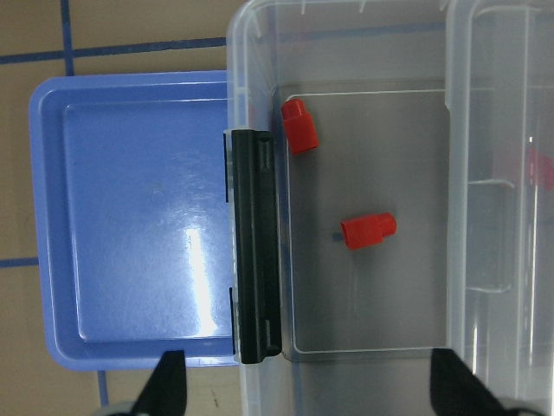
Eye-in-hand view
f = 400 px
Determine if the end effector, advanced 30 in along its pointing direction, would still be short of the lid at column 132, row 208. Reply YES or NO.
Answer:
NO
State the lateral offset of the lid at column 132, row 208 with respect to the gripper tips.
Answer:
left: 18.7 cm
